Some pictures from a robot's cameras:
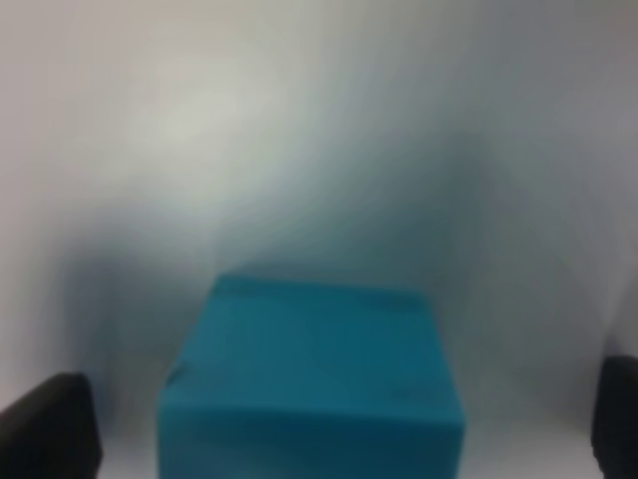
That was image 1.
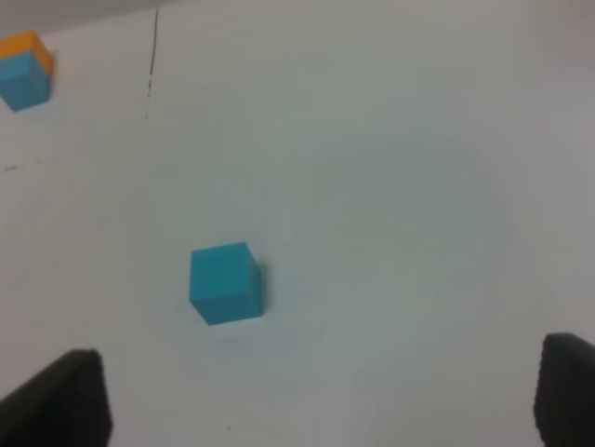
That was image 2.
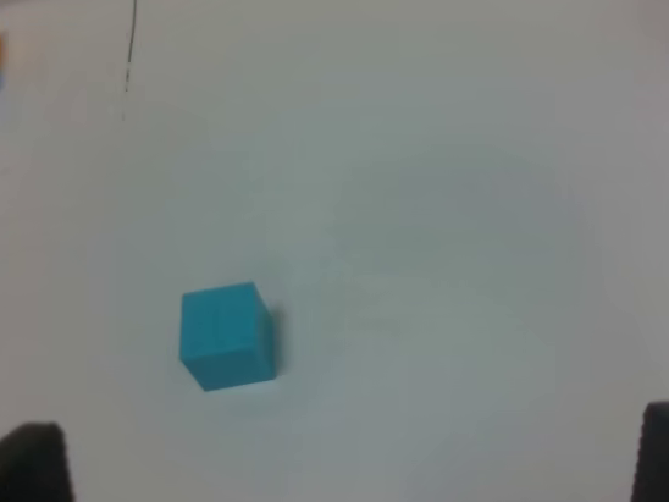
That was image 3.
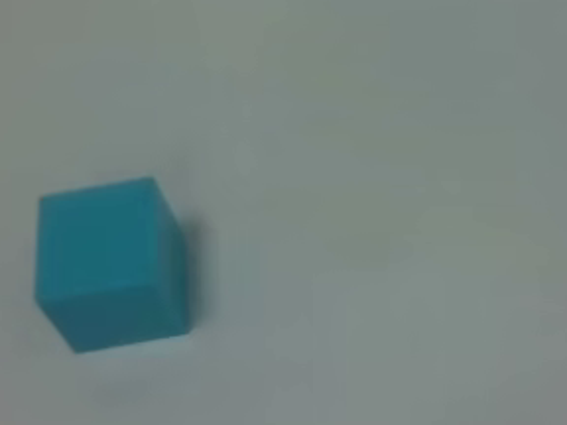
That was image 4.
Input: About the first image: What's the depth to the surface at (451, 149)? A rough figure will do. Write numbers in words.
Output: One hundred twenty-five millimetres
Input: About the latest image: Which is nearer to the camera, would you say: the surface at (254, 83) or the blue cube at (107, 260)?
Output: The blue cube at (107, 260)
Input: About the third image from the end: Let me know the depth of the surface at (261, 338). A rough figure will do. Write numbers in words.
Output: Four hundred six millimetres
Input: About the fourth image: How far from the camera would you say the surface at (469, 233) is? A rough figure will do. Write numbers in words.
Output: Four hundred twenty-five millimetres
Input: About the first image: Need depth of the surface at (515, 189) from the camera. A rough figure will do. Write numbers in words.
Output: One hundred twenty-six millimetres
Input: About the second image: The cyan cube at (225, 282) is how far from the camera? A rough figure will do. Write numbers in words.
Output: Three hundred ninety millimetres
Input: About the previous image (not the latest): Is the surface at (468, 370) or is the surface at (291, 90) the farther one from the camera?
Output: The surface at (291, 90)
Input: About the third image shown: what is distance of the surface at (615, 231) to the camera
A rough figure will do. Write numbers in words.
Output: Four hundred forty-two millimetres
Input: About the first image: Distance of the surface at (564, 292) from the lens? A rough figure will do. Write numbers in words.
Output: One hundred thirty-one millimetres
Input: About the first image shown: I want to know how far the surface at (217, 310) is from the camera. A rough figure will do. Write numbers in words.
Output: One hundred twenty-two millimetres
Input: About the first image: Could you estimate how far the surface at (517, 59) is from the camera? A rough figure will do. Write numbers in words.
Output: One hundred eighteen millimetres
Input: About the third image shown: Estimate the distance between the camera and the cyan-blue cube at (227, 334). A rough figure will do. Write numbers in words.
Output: Three hundred eighty-nine millimetres
